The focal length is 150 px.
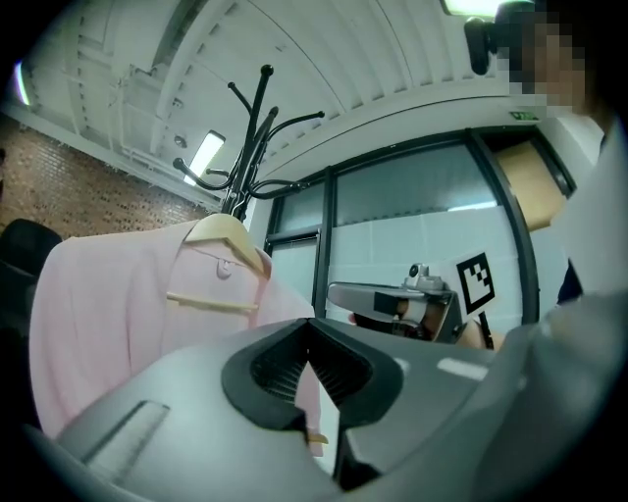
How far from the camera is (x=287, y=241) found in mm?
1796

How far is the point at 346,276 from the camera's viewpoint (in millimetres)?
1260

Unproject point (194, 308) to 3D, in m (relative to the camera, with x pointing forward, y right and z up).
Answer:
(0.156, -0.150, -0.078)

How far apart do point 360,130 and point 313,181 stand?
0.892 metres

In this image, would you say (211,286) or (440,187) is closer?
(211,286)

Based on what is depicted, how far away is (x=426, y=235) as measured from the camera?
0.951 metres

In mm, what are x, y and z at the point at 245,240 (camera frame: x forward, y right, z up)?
(245, -112, 14)

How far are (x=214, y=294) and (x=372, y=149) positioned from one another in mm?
1829

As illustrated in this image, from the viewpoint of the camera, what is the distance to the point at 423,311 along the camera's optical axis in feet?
0.403

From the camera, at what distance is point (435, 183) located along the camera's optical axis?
1.008 m

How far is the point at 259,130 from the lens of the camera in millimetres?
330

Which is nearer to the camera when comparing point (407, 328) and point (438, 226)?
point (407, 328)

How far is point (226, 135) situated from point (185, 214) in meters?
1.615

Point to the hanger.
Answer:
[228,235]

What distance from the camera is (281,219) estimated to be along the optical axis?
2.181m

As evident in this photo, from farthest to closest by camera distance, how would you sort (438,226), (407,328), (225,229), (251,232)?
(251,232)
(438,226)
(225,229)
(407,328)

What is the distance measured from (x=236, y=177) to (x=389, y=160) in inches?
66.42

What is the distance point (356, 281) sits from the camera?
3.920ft
